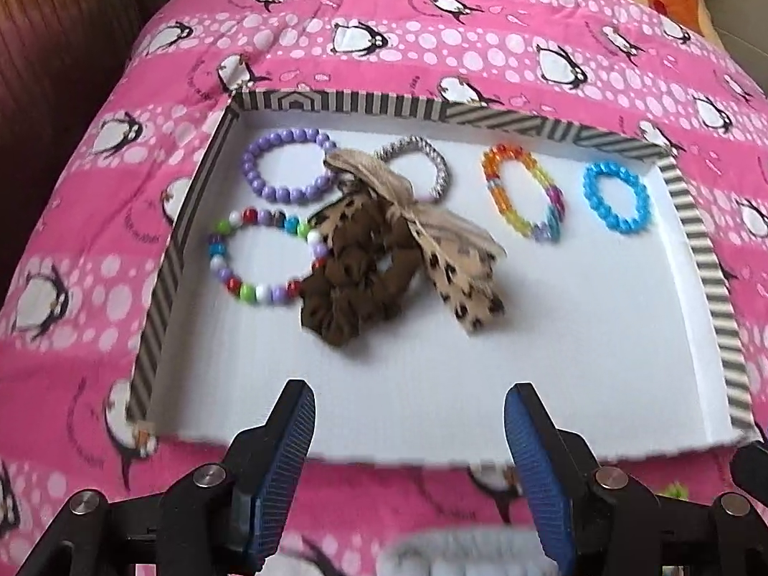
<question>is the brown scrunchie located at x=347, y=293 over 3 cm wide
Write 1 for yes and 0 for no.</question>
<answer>1</answer>
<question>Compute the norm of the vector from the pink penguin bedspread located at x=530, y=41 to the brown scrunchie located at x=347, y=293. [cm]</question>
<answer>32.4</answer>
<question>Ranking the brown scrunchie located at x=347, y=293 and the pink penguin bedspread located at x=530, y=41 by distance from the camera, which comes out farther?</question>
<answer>pink penguin bedspread</answer>
